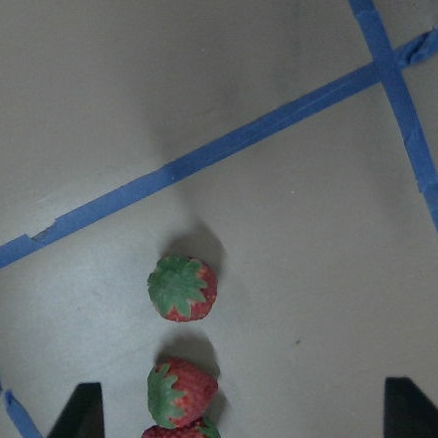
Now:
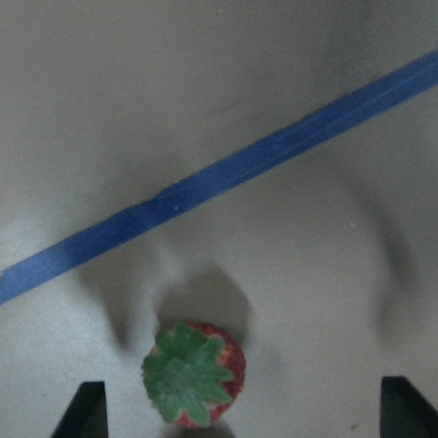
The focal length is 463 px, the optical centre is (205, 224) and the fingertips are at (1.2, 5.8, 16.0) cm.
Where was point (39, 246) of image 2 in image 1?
[81, 202]
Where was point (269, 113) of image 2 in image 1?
[234, 116]
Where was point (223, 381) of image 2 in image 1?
[200, 287]
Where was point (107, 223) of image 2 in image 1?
[127, 187]
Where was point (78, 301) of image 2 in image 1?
[106, 241]
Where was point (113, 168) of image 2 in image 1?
[132, 150]
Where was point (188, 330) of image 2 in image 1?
[178, 256]
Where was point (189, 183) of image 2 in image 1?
[182, 161]
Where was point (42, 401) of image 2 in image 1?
[77, 313]
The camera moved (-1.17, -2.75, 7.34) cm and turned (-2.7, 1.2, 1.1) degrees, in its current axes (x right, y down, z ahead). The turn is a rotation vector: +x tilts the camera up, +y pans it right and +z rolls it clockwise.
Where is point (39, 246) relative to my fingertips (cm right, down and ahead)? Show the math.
Same point in image 1: (81, 202)
Lens distortion: small
Without the rotation = (81, 202) rotated by (2.7, -1.2, -1.1) degrees = (70, 182)
Shift in y = 182 - 246 = -64 px
Pixels from centre = 182 - 224 = -42 px
Depth = (focal length · move down - pixels from centre · move ahead) / shift = (463 · (-2.75) - (-42) · 7.34) / (-64) = (-1273.25 - (-308.28)) / (-64) = -964.97 / (-64) = 15.1 cm
Right of the camera = (x - centre x) · depth / focal length = (39 - 205) · 15.1 / 463 = -5.4 cm
Down from the camera = (y - centre y) · depth / focal length = (246 - 224) · 15.1 / 463 = 0.7 cm
From the fingertips = (right, down, depth) - fingertips = (-5.4, 0.7, 15.1) - (1.2, 5.8, 16.0) = (-6.6, -5.1, -0.9) cm
Is that point where the fingertips would close? no
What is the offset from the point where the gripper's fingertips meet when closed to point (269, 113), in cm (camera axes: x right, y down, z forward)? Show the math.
Same point in image 1: (234, 116)
Lens distortion: small
Without the rotation = (234, 116) rotated by (2.7, -1.2, -1.1) degrees = (222, 92)
Shift in x = 222 - 269 = -47 px
Pixels from centre = 222 - 205 = 17 px
Depth = (focal length · move right - pixels from centre · move ahead) / shift = (463 · (-1.17) - 17 · 7.34) / (-47) = (-541.71 - 124.78) / (-47) = -666.49 / (-47) = 14.2 cm
Right of the camera = (x - centre x) · depth / focal length = (269 - 205) · 14.2 / 463 = 2.0 cm
Down from the camera = (y - centre y) · depth / focal length = (113 - 224) · 14.2 / 463 = -3.4 cm
From the fingertips = (right, down, depth) - fingertips = (2.0, -3.4, 14.2) - (1.2, 5.8, 16.0) = (0.8, -9.2, -1.8) cm
Is that point where the fingertips would close? no
